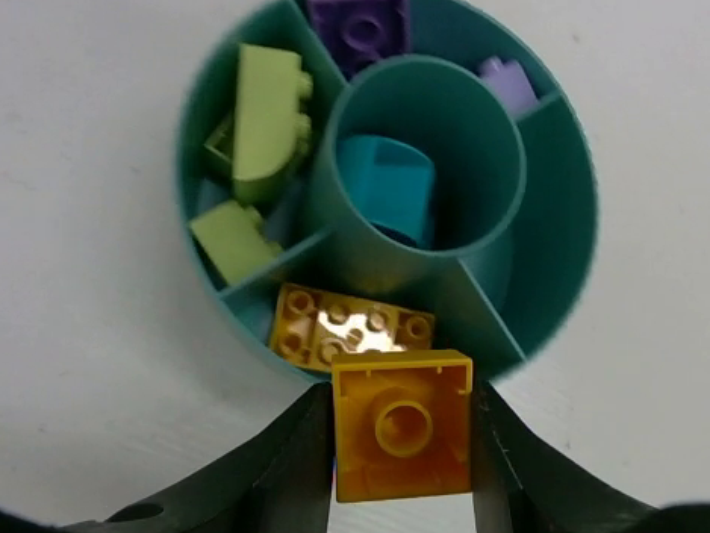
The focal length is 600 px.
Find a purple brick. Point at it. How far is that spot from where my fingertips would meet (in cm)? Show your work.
Where the fingertips would meet: pixel (404, 395), depth ≈ 14.9 cm
Purple brick: pixel (359, 21), depth ≈ 20.1 cm
Forward = object depth − fingertip depth = 20.1 − 14.9 = 5.2 cm
Right of the fingertips ≈ -1.7 cm
Down from the fingertips ≈ -11.9 cm
Distance = √(forward² + right² + down²) = √(5.2² + (-1.7)² + (-11.9)²) = 13.1 cm
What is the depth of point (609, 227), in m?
0.340
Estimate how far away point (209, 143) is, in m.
0.227
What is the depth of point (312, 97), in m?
0.217
